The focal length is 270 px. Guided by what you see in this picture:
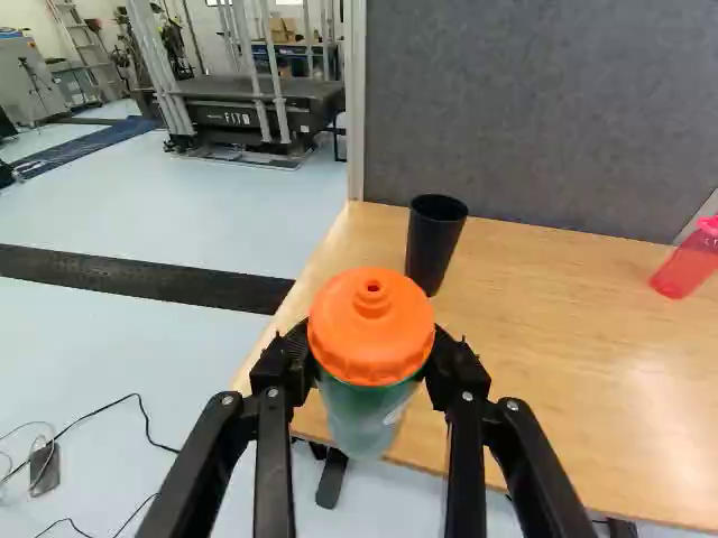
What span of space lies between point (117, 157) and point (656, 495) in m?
4.442

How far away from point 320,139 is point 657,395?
12.322ft

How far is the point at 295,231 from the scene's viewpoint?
6.278 ft

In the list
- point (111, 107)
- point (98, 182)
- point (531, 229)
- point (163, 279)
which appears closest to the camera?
point (531, 229)

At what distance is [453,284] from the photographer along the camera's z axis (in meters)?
0.534

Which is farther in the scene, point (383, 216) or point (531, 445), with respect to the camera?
point (383, 216)

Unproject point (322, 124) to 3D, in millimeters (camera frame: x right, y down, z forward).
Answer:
(-442, -1494, 2556)

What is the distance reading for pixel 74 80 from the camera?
423.4cm

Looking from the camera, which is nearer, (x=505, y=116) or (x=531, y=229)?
(x=505, y=116)

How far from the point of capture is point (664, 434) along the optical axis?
333 mm

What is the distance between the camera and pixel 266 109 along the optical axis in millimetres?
2387

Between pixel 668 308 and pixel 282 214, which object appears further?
pixel 282 214

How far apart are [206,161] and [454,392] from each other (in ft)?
11.460

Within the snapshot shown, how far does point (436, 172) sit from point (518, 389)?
1.762ft

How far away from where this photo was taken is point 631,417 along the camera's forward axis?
1.151 feet

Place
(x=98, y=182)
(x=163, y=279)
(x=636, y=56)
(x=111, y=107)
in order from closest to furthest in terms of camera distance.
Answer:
1. (x=636, y=56)
2. (x=163, y=279)
3. (x=98, y=182)
4. (x=111, y=107)

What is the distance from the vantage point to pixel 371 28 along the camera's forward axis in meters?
0.535

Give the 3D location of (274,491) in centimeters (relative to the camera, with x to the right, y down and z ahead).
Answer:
(-3.0, 6.8, 8.5)

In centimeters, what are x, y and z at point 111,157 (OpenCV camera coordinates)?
(-289.4, -138.6, 294.2)

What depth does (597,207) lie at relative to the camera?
657 mm

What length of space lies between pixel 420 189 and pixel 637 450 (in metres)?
0.645

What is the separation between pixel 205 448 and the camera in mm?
97

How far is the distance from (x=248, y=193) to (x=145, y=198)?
852mm
